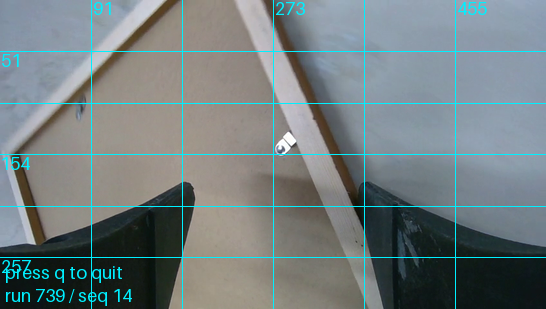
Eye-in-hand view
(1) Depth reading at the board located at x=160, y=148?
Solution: 0.217 meters
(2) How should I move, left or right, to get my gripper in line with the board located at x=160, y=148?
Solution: left
